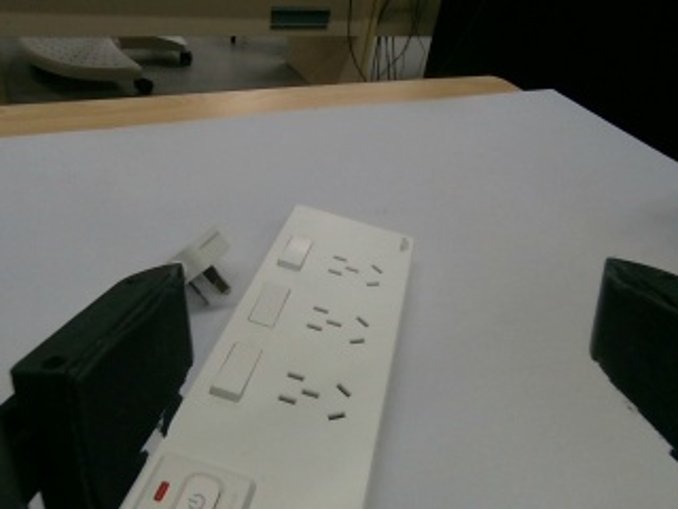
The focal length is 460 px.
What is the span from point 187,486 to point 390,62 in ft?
6.230

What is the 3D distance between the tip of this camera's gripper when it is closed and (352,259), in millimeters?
169

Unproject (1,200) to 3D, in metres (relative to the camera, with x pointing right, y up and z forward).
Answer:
(-0.221, 0.035, 0.298)

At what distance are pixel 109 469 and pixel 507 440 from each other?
218 mm

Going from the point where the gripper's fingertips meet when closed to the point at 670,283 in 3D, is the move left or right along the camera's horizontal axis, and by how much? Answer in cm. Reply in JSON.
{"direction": "right", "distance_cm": 4.6}

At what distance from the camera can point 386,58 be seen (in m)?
1.825

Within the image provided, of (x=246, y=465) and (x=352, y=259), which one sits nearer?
(x=246, y=465)

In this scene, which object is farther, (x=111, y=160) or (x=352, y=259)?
(x=111, y=160)

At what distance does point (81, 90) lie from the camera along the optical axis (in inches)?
64.01

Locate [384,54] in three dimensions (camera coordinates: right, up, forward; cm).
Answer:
(18.1, 79.1, 180.4)

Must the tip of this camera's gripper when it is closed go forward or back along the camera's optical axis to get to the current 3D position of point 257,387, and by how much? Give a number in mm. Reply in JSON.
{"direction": "forward", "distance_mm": 95}

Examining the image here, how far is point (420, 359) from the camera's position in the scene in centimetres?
26.4

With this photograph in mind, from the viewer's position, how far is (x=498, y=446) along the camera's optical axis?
9.13 inches

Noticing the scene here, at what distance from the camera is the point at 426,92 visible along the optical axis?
62.3 centimetres

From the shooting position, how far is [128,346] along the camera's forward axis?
0.229ft

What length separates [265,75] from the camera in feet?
6.624

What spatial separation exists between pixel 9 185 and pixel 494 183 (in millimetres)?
392

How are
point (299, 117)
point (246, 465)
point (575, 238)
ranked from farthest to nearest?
point (299, 117), point (575, 238), point (246, 465)

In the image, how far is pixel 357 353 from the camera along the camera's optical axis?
231mm

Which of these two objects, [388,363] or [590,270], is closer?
[388,363]

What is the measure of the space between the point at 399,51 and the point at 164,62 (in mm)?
979

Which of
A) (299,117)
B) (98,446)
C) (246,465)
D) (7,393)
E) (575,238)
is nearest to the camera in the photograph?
(98,446)

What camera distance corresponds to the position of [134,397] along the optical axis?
0.072m

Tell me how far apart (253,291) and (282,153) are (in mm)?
189

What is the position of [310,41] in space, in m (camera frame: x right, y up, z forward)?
(-0.120, 0.905, 1.942)

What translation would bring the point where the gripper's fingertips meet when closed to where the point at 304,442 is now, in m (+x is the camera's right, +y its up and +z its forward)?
(-0.026, -0.072, 0.080)

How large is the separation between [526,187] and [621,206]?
0.100m
